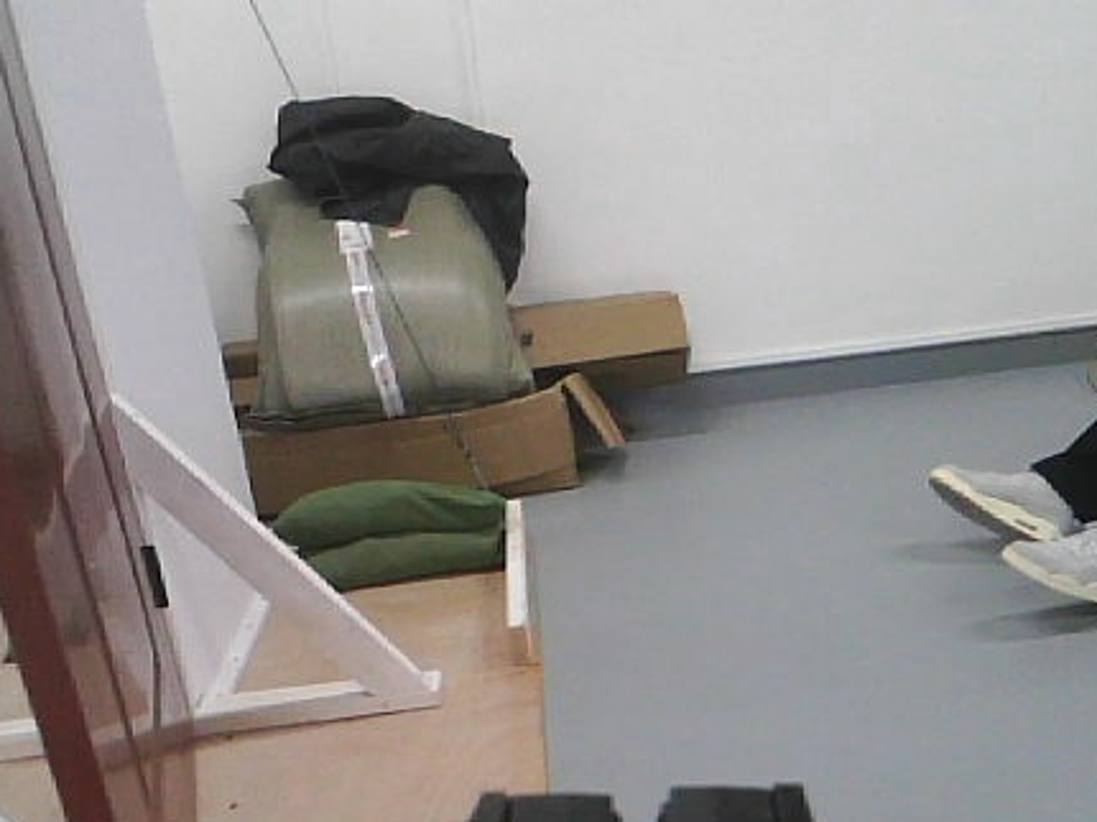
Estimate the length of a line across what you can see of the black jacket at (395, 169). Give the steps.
Real span ~ 62.0 cm
Endpoints: (279, 125), (524, 219)
Span in the image = sqrt((524 - 279)**2 + (219 - 125)**2) = 262 px
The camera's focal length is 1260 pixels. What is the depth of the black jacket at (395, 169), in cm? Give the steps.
Depth = focal length * real span / span in the image = 1260 * 62.0 / 262 = 298.2 cm
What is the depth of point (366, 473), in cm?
298.0
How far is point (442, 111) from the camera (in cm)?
322.3
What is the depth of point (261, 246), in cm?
318.2
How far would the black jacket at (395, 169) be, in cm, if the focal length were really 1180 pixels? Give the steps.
Depth = focal length * real span / span in the image = 1180 * 62.0 / 262 = 279.2 cm
